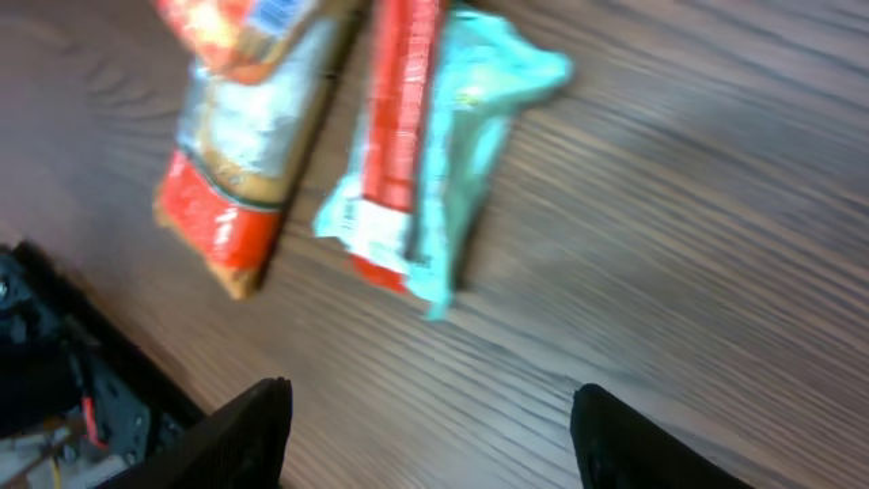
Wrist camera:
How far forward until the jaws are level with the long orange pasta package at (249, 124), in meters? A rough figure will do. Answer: 0.14 m
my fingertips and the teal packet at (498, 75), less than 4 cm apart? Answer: Nope
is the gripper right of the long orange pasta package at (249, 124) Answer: Yep
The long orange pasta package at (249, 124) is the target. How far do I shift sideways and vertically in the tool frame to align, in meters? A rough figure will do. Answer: 0.09 m left / 0.04 m up
